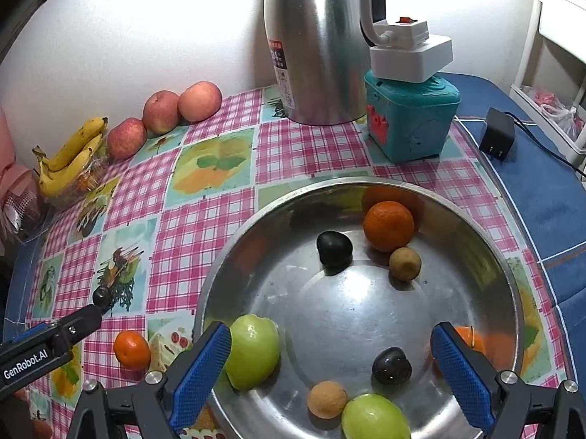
Relative to the small brownish round fruit at (326, 399), how far left/right, up/down and forward/back is the teal box at (409, 118), using the camera's directions?
1: 0.074 m to the right, 0.214 m down, 0.056 m forward
2: 0.074 m to the right, 0.214 m up, 0.056 m forward
3: 0.074 m to the left, 0.214 m down, 0.056 m forward
4: 0.074 m to the left, 0.214 m up, 0.056 m forward
-> 2
Looking at this image, is the orange at (388, 225) too wide for a gripper whose fingers open to 0.02 m?
1: Yes
2: No
-> 1
From the teal box at (409, 118), in which camera directions and by how much does the orange at (388, 225) lie? Left/right, up/down, forward/back please.
1: 0.029 m to the left, 0.101 m up, 0.015 m back
2: 0.029 m to the left, 0.101 m down, 0.015 m back
3: 0.029 m to the right, 0.101 m down, 0.015 m back
4: 0.029 m to the right, 0.101 m up, 0.015 m back
-> 2
To drag the small brownish round fruit at (326, 399) across to the steel bowl at (335, 320), does it go up or down in the image?
1: down
2: up
-> 2
